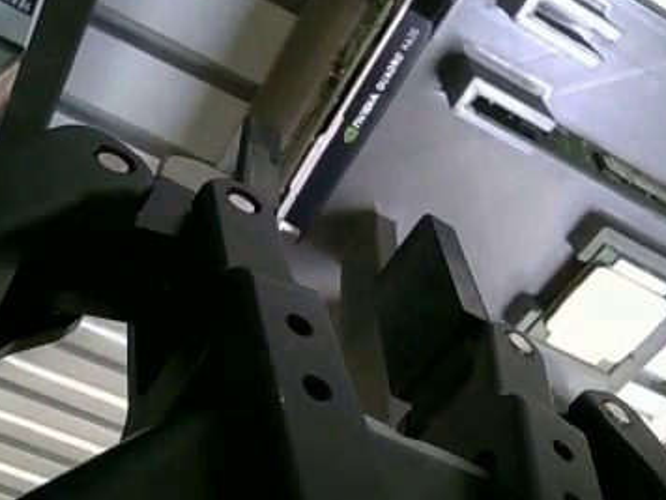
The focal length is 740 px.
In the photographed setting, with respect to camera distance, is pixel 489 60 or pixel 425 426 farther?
pixel 489 60

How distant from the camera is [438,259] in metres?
0.14

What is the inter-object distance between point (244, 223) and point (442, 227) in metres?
0.06

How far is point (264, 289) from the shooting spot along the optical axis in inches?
3.56

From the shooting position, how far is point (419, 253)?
5.92 inches

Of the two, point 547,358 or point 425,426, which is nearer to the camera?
point 425,426

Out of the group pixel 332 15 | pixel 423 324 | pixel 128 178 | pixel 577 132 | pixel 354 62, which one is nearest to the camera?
pixel 128 178

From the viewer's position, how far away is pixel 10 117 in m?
0.27

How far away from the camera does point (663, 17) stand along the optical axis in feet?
0.87

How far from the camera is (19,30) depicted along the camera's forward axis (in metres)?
0.25

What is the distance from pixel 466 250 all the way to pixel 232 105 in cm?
11.3

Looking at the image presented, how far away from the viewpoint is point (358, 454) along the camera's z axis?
0.07 metres

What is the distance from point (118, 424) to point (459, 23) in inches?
10.21

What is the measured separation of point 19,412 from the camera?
37.7cm

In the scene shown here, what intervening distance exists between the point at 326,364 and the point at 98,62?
22.7 centimetres

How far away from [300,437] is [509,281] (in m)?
0.26

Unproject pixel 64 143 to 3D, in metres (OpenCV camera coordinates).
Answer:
(-0.038, -0.015, 0.104)

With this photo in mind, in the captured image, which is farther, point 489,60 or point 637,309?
point 637,309

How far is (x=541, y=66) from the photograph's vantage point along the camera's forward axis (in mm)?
271

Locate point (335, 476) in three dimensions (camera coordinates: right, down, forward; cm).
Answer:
(0.0, 2.1, 7.0)

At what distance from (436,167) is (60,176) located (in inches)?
8.31

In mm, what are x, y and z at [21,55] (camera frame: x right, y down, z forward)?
(-109, -68, 253)

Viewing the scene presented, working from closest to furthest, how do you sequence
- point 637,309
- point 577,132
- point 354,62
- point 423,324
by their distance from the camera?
1. point 423,324
2. point 354,62
3. point 577,132
4. point 637,309
